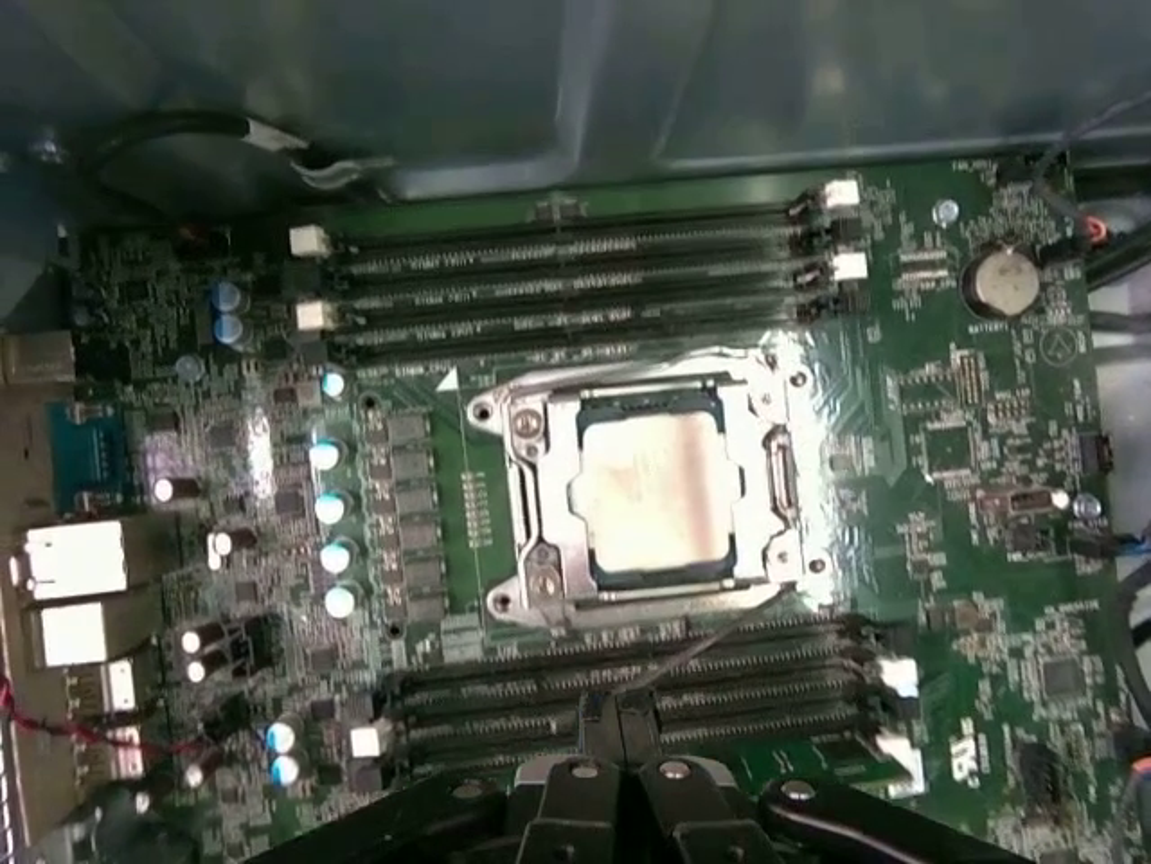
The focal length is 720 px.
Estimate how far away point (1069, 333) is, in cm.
22.1
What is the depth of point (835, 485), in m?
0.22
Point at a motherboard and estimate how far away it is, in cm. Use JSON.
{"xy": [470, 458], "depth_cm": 20.9}
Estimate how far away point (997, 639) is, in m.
0.22
